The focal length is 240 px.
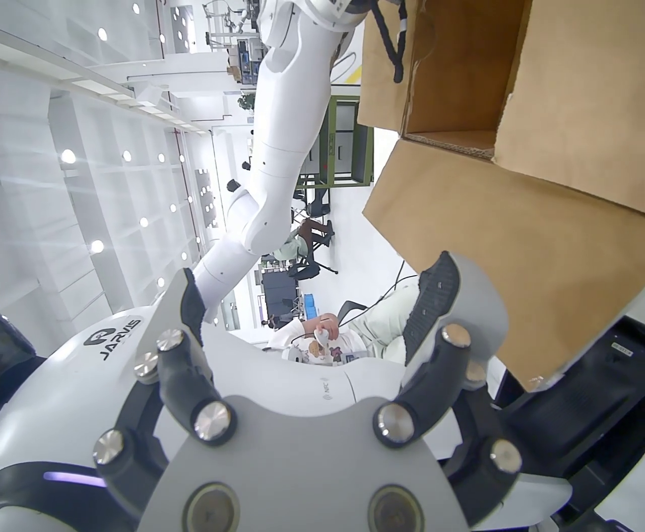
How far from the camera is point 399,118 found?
1.100 feet

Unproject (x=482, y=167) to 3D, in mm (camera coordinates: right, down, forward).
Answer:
(159, -86, 218)

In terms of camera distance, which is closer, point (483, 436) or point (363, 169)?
point (483, 436)

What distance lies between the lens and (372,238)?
2.455 metres

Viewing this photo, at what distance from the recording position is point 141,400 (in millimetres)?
71

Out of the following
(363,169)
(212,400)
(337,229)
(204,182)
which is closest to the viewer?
(212,400)

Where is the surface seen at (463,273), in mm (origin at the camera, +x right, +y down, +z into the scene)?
(52, 5, 82)

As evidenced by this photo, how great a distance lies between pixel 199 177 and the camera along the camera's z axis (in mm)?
6834

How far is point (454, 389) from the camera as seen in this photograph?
0.064 meters

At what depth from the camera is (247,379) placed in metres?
0.333

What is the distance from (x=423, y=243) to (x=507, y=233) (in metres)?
0.095

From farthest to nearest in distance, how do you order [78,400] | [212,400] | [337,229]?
[337,229] > [78,400] > [212,400]

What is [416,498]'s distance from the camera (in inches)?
1.75

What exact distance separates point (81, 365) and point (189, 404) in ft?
0.993

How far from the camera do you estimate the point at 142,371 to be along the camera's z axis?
2.96 inches

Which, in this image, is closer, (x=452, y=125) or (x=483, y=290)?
(x=483, y=290)

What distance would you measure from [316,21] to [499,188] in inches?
8.94

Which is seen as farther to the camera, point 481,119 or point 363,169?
point 363,169

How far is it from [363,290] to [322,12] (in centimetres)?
267.4

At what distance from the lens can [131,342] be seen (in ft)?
0.921

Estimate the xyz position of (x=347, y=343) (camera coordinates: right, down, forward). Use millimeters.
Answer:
(133, 338, 951)

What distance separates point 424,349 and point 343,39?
12.44 inches
